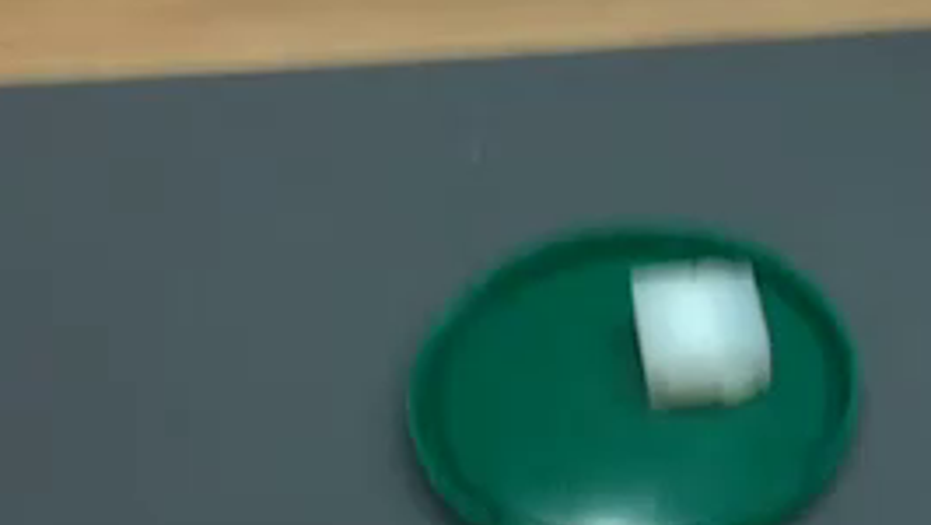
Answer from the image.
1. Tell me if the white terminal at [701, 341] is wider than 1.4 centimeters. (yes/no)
Yes.
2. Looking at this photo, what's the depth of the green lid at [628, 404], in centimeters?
Roughly 41.5 centimeters.
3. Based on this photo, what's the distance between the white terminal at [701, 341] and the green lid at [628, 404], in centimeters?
Roughly 2.0 centimeters.
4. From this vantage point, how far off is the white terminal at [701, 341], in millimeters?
Roughly 422 millimeters.
